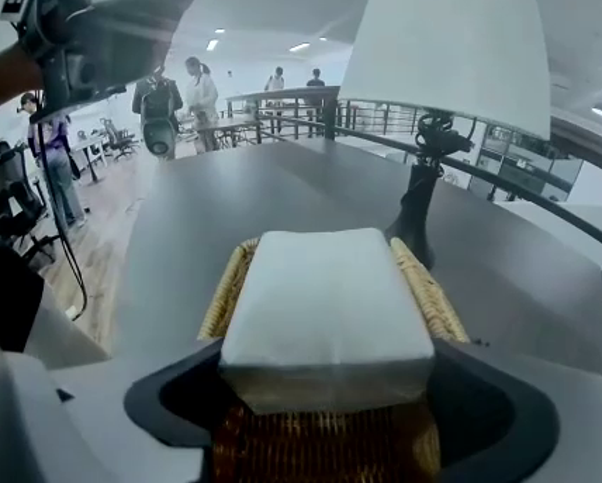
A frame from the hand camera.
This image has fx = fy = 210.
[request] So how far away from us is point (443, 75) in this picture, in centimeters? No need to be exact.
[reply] 10 centimeters
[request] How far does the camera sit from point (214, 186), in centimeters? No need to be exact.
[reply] 56 centimeters
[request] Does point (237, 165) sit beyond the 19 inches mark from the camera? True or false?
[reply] true
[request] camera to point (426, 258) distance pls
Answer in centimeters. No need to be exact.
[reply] 29 centimeters
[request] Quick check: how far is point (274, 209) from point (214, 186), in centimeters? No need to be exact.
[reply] 23 centimeters
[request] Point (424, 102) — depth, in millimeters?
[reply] 110 millimeters
